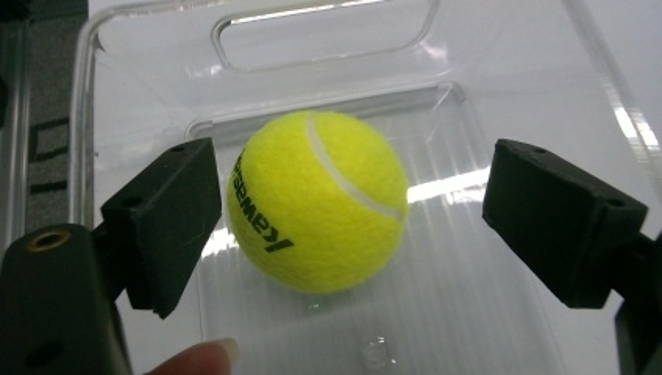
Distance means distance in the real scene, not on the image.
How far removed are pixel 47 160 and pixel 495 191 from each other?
45.13 inches

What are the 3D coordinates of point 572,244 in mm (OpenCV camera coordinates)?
(53, 12, 73)

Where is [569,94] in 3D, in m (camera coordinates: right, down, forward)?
(0.132, -0.052, 0.187)

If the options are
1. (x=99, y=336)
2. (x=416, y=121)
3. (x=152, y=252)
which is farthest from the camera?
(x=416, y=121)

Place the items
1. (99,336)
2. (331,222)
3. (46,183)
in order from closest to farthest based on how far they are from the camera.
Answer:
(99,336) → (331,222) → (46,183)

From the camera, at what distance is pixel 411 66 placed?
190 mm

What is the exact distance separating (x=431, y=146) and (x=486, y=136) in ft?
0.099

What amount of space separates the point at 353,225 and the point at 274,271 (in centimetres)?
3.0

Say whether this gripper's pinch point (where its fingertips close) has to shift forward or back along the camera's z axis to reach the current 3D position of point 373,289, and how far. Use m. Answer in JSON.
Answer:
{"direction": "forward", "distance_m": 0.048}

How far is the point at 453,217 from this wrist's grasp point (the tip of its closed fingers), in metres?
0.082

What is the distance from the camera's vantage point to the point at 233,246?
0.522ft

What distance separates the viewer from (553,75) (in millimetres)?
190

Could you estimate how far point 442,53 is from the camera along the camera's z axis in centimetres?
19.3

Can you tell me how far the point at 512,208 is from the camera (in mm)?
90

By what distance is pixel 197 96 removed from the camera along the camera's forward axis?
0.184 meters

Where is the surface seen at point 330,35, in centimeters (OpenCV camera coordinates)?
(-0.1, -8.8, 19.6)

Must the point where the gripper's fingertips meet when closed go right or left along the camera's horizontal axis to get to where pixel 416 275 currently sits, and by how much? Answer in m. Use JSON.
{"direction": "right", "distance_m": 0.035}

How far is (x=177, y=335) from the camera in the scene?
14.7cm

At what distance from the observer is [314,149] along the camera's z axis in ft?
0.333

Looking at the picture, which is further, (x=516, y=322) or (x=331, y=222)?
(x=516, y=322)

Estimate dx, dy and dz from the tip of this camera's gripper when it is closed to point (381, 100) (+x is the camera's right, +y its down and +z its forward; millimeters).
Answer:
(23, -42, 75)

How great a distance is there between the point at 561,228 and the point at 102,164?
198mm

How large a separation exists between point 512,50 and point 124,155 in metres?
0.222

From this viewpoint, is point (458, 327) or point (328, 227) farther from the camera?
point (458, 327)

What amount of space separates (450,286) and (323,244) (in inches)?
3.38

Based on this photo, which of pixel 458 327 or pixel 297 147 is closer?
pixel 297 147

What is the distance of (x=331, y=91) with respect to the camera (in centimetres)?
18.4
